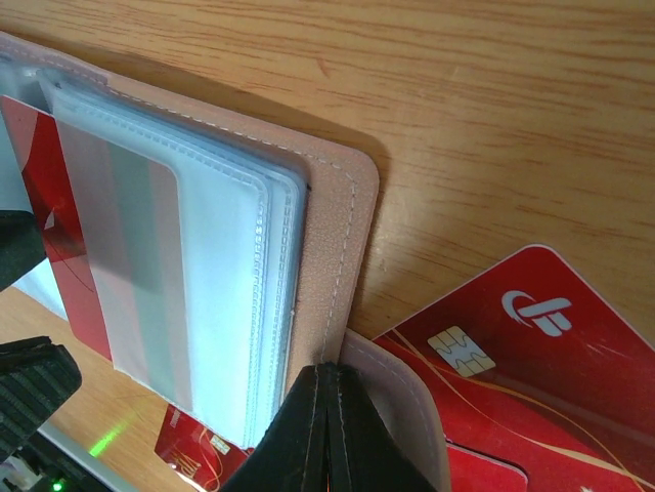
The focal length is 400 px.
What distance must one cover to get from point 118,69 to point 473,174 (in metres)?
0.075

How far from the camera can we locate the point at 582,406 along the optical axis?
0.069m

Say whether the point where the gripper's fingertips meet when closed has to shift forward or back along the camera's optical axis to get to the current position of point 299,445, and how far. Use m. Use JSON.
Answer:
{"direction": "back", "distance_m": 0.035}

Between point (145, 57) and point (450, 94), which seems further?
point (145, 57)

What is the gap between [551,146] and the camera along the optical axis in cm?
5.2

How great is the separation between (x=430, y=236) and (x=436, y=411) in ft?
0.138

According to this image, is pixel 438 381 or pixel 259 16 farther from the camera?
pixel 438 381

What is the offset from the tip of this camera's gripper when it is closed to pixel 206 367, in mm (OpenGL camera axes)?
(-33, 0, -15)

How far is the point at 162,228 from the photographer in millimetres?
88

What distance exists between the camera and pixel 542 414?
7.4 centimetres

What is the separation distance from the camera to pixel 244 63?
0.069 m

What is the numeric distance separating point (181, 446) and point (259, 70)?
0.588 feet

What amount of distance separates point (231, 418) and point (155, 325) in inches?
1.40

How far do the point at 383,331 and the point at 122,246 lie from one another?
0.219 ft

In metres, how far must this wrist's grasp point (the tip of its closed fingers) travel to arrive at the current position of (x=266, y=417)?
0.025

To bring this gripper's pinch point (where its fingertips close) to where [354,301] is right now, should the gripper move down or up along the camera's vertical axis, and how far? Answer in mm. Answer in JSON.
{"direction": "up", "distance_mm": 22}

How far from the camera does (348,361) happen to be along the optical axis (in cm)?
9.0

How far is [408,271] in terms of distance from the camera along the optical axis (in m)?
0.073

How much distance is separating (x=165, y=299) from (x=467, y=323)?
73mm

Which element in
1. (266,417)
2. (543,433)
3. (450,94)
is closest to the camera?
(450,94)

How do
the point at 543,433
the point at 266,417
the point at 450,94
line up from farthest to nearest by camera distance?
the point at 266,417 → the point at 543,433 → the point at 450,94

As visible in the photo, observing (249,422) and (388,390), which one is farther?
(249,422)

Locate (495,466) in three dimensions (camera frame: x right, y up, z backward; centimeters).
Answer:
(3.8, -4.9, -8.8)

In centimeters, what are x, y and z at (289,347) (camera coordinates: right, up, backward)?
(-0.8, -2.4, -9.2)

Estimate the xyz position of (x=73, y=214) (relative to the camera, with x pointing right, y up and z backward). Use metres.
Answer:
(-0.065, 0.007, -0.103)

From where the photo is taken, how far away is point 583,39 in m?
0.045

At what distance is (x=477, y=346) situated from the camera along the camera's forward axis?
7.4cm
